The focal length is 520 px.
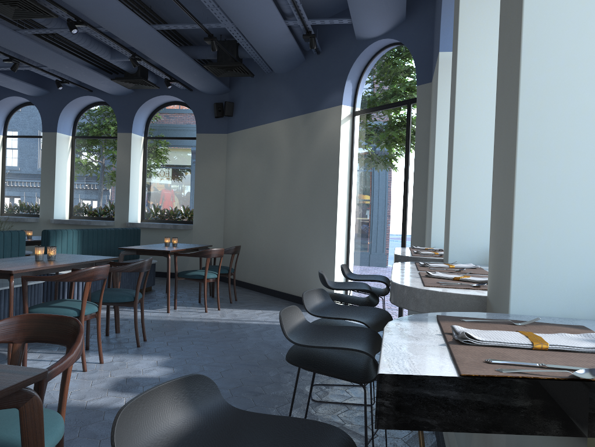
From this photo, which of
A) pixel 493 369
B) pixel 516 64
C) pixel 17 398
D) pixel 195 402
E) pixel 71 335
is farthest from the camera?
pixel 71 335

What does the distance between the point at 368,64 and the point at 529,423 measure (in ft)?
20.3

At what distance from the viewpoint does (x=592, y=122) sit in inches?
49.2

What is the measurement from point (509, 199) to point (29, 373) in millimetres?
1381

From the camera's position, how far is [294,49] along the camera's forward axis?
6802mm

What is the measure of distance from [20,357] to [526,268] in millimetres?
1871

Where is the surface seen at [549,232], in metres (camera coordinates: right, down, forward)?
(0.62, 0.02, 1.27)

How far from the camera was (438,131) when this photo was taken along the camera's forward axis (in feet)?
14.5

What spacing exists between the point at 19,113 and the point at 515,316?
11702 mm

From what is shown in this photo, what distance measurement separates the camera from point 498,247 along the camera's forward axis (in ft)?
4.77

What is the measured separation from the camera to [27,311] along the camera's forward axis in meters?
3.78

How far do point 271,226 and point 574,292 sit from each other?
269 inches

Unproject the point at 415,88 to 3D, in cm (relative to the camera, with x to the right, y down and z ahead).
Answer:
(134, -153, 585)

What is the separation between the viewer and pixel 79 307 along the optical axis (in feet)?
12.9

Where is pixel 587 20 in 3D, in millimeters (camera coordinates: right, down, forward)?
(703, -492, 1251)

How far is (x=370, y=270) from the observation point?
639 centimetres

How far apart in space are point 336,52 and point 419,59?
1.51 metres

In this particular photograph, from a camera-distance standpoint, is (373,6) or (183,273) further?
(183,273)

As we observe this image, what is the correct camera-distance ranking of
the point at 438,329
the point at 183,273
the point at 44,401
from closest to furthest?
1. the point at 438,329
2. the point at 44,401
3. the point at 183,273

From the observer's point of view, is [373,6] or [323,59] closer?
[373,6]

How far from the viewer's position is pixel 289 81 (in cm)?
766

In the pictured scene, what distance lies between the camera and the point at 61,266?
4.22m

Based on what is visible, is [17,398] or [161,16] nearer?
[17,398]
